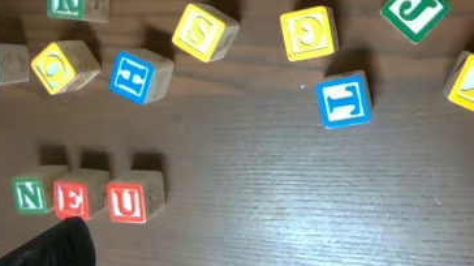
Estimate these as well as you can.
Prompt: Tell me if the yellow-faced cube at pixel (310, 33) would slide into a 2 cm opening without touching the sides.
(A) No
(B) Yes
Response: A

